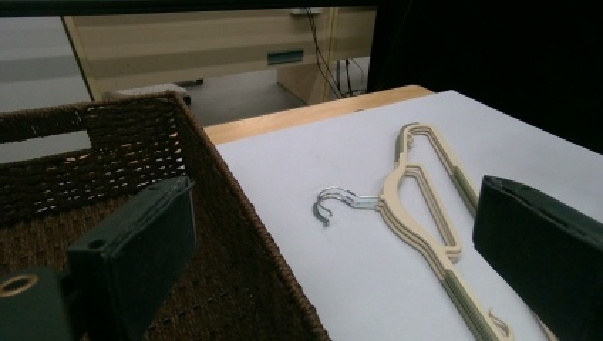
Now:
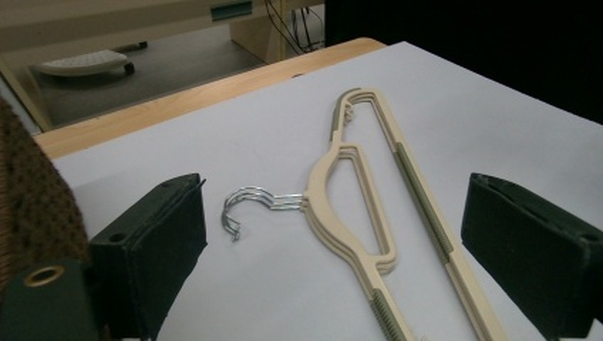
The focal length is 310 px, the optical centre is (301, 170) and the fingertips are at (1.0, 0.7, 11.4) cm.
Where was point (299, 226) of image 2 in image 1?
[377, 222]
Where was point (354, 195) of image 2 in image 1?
[420, 203]
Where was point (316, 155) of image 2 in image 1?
[385, 171]
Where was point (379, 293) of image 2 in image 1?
[450, 273]
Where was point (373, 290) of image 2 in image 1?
[445, 271]
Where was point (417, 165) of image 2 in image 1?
[473, 184]
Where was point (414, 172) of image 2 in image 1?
[471, 189]
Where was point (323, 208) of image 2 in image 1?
[398, 209]
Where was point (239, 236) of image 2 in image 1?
[329, 224]
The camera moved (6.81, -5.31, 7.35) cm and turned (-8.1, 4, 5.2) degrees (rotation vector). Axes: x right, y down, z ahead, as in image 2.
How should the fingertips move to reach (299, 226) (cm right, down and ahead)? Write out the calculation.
Same point in image 1: (377, 222)
Lens distortion: small
Corrected for the turn = (377, 222) rotated by (8.1, -4, -5.2) degrees = (356, 171)
Shift in x = 356 − 299 = 57 px
Pixels from centre = 356 − 301 = 55 px
Depth = (focal length × move right − pixels from centre × move ahead) / shift = (310 × 6.81 − 55 × 7.35) / 57 = (2111.1 − 404.25) / 57 = 1706.85 / 57 = 29.9 cm
Right of the camera = (x − centre x) × depth / focal length = (299 − 301) × 29.9 / 310 = -0.2 cm
Down from the camera = (y − centre y) × depth / focal length = (226 − 170) × 29.9 / 310 = 5.4 cm
Offset = (right, down, depth) − fingertips = (-0.2, 5.4, 29.9) − (1.0, 0.7, 11.4) = (-1.2, 4.7, 18.5) cm
Is that point where the fingertips would close? no
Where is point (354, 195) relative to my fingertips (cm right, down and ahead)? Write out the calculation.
Same point in image 1: (420, 203)
Lens distortion: small
Corrected for the turn = (420, 203) rotated by (8.1, -4, -5.2) degrees = (396, 149)
Shift in y = 149 − 195 = -46 px
Pixels from centre = 149 − 170 = -21 px
Depth = (focal length × move down − pixels from centre × move ahead) / shift = (310 × (-5.31) − (-21) × 7.35) / (-46) = (-1646.1 − (-154.35)) / (-46) = -1491.75 / (-46) = 32.4 cm
Right of the camera = (x − centre x) × depth / focal length = (354 − 301) × 32.4 / 310 = 5.5 cm
Down from the camera = (y − centre y) × depth / focal length = (195 − 170) × 32.4 / 310 = 2.6 cm
Offset = (right, down, depth) − fingertips = (5.5, 2.6, 32.4) − (1.0, 0.7, 11.4) = (4.5, 1.9, 21.0) cm
Is that point where the fingertips would close? no
